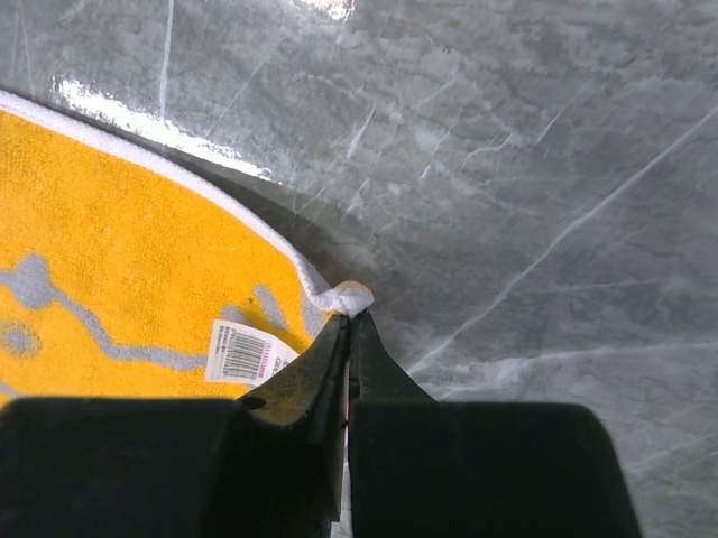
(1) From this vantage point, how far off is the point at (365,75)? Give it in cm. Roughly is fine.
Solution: Around 13 cm
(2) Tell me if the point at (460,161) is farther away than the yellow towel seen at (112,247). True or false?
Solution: False
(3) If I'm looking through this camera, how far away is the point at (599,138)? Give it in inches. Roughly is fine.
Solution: Around 5 in
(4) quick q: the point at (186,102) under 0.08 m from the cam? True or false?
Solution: False
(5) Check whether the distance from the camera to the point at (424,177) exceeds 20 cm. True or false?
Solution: False
